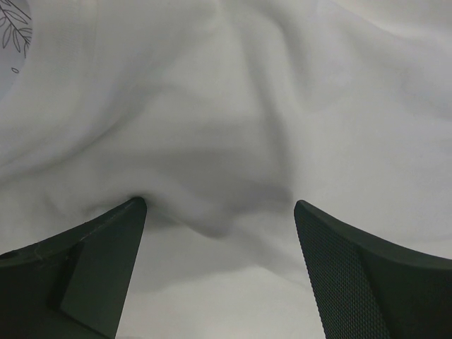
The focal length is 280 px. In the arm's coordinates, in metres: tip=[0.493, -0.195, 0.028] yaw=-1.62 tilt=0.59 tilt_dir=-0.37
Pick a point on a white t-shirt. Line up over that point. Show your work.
White t-shirt: pixel (224, 111)
Going straight down, the gripper lands at: (214, 198)
Offset right in the image ≈ 0.005 m
Offset up in the image ≈ 0.048 m
Image right, in the arm's axes = (cos(yaw), sin(yaw)) = (cos(-1.62), sin(-1.62)) = (-0.049, -0.999)
Image up, in the arm's axes = (-sin(yaw), cos(yaw)) = (0.999, -0.049)
Move = offset right × image right + offset up × image up = 0.005 × (-0.049, -0.999) + 0.048 × (0.999, -0.049) = (0.048, -0.007) m
Goal = tip + move = (0.493, -0.195) + (0.048, -0.007) = (0.541, -0.202) m
Length of the move = √(0.048² + (-0.007)²) = 0.049 m
Already lined up (within 0.02 m)? 0.049 ≥ 0.02, so no
